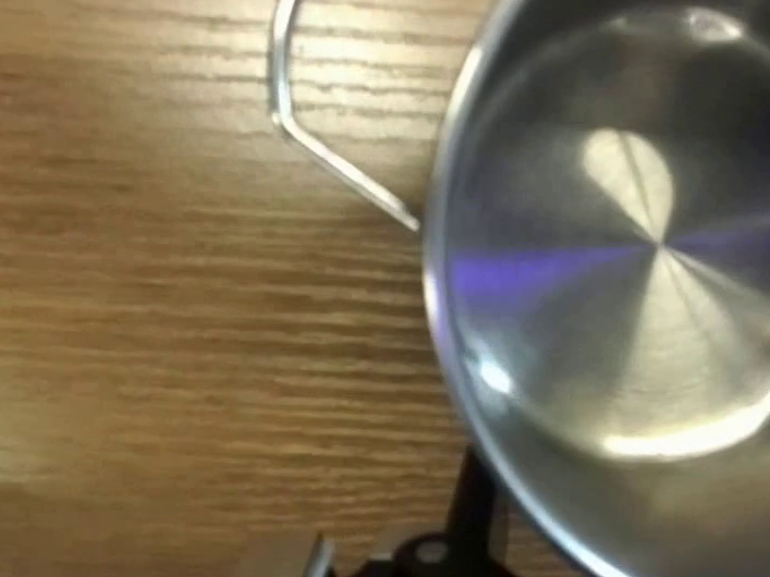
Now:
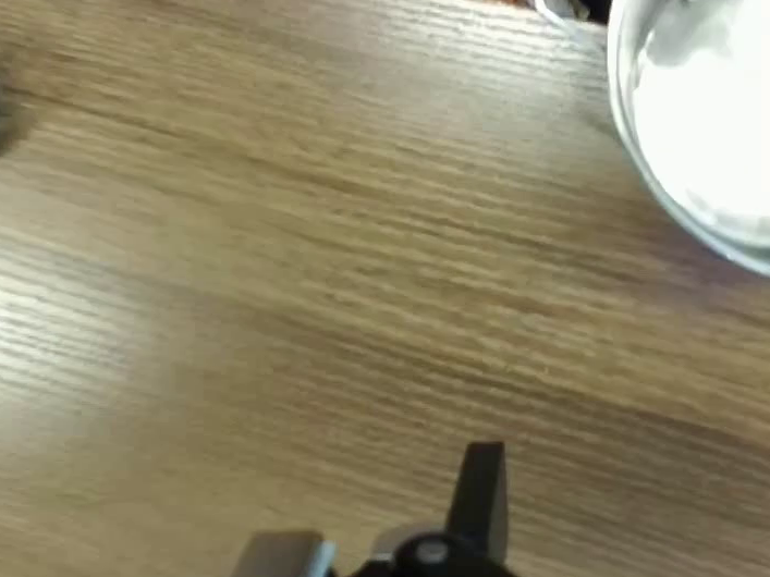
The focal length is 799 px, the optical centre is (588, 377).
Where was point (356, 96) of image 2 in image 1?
out of view
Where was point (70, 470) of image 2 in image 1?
out of view
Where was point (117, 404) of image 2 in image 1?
out of view
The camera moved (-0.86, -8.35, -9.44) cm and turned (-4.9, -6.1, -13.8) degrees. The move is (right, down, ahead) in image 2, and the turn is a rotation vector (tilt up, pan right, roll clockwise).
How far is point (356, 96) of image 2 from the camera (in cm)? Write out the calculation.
Same point in image 1: out of view, so can't triangulate
Depth: about 25.1 cm
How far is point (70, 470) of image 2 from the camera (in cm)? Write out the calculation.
Same point in image 1: out of view, so can't triangulate
Depth: about 28.5 cm
